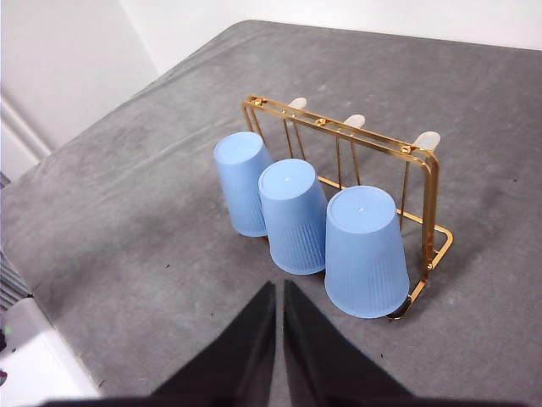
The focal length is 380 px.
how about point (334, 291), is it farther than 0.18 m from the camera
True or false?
True.

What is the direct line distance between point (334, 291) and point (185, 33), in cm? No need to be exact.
Close to 119 cm.

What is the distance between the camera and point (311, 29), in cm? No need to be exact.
Estimated at 89 cm.

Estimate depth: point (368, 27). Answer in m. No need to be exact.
Roughly 0.81 m.

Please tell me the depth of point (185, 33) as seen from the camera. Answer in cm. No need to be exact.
Maybe 129 cm.

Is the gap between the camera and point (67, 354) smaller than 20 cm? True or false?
False.

